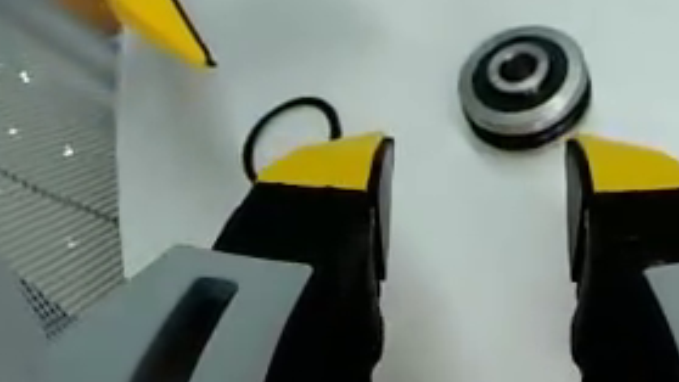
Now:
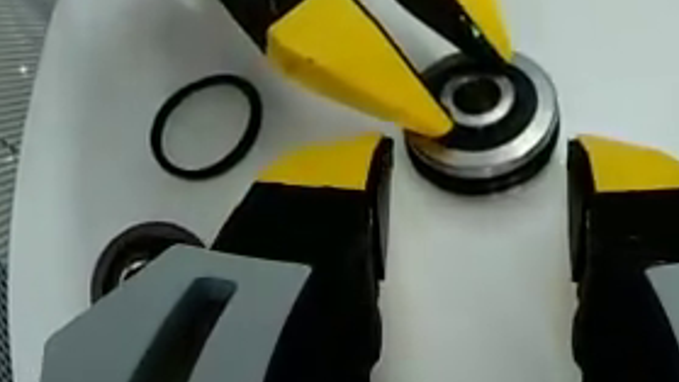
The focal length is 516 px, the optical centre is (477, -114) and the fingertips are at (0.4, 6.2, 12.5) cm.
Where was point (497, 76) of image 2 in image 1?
[533, 48]
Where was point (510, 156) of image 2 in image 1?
[551, 111]
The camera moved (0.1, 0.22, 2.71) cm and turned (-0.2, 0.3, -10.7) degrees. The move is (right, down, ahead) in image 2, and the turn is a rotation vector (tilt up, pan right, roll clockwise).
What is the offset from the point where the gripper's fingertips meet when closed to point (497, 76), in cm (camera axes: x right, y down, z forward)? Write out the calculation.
Same point in image 1: (533, 48)
Lens distortion: too large to triangulate
Estimated depth ≈ 13.2 cm
Right of the camera ≈ 0.5 cm
Down from the camera ≈ 5.1 cm
From the fingertips = (right, down, depth) - fingertips = (0.5, 5.1, 13.2) - (0.4, 6.2, 12.5) = (0.1, -1.1, 0.7) cm
Would the fingertips close on that exact spot? maybe
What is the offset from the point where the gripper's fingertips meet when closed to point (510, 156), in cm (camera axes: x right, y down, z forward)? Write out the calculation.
Same point in image 1: (551, 111)
Lens distortion: too large to triangulate
Estimated depth ≈ 11.3 cm
Right of the camera ≈ 0.8 cm
Down from the camera ≈ 6.6 cm
From the fingertips = (right, down, depth) - fingertips = (0.8, 6.6, 11.3) - (0.4, 6.2, 12.5) = (0.4, 0.4, -1.2) cm
Would the fingertips close on that exact spot? yes
